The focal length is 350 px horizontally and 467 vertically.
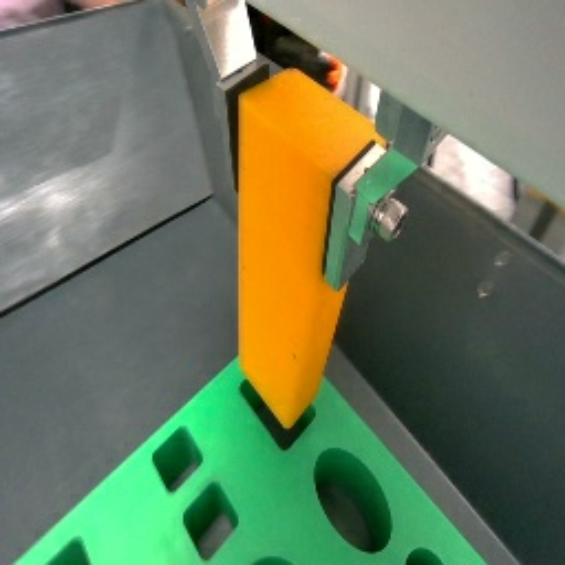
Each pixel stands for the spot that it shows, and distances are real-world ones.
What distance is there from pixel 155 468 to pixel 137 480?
0.052 feet

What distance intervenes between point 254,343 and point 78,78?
0.359m

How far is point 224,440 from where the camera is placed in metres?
0.240

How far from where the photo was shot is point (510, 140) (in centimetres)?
6.4

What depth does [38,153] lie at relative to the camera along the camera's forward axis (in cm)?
37.6

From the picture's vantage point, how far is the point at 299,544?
20.7 centimetres

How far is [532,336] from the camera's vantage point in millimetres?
219

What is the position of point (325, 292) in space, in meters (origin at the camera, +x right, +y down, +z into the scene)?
(0.022, 0.003, 0.154)

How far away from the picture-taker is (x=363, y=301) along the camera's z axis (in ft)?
1.022

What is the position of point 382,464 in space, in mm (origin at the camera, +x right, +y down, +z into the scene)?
(73, 93, 233)

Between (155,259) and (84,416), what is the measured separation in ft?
0.500

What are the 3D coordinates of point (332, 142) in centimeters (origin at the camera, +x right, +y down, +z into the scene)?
(2.0, -3.7, 12.1)

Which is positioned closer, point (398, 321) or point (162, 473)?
point (162, 473)

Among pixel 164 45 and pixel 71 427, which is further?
pixel 164 45

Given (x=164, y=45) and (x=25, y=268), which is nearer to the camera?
(x=25, y=268)

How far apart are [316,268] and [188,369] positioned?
221 millimetres

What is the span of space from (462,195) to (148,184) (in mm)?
348

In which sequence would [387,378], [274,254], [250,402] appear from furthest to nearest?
[387,378] > [250,402] > [274,254]

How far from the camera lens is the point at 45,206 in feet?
1.230

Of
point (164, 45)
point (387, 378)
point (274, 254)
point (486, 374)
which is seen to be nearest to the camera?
point (274, 254)

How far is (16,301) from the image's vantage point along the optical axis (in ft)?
1.171

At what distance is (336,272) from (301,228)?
19 millimetres

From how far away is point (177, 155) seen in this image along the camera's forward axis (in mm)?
446
